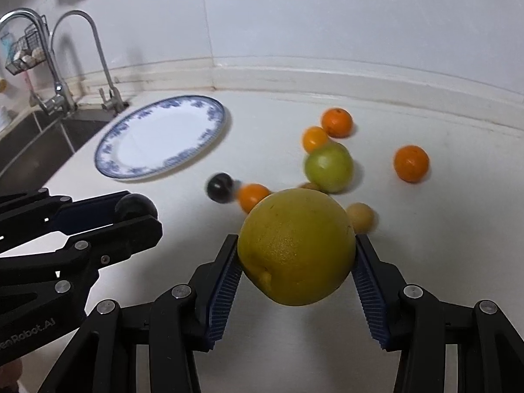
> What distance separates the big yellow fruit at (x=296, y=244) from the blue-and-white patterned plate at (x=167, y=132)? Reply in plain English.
The distance from the big yellow fruit at (x=296, y=244) to the blue-and-white patterned plate at (x=167, y=132) is 352 millimetres.
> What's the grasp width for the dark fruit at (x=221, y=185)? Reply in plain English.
A grasp on the dark fruit at (x=221, y=185) requires a jaw opening of about 27 millimetres.
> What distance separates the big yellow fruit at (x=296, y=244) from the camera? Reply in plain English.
The camera depth at the big yellow fruit at (x=296, y=244) is 91 millimetres.
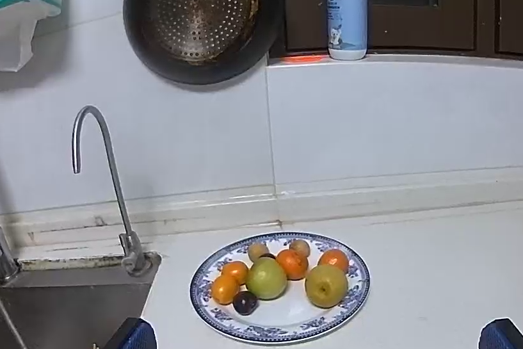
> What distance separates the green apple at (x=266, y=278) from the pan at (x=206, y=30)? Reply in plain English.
The distance from the green apple at (x=266, y=278) to the pan at (x=206, y=30) is 326 millimetres.
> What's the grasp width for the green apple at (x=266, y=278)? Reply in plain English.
A grasp on the green apple at (x=266, y=278) requires a jaw opening of about 46 millimetres.
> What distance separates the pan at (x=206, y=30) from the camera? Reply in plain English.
The camera depth at the pan at (x=206, y=30) is 464 millimetres.
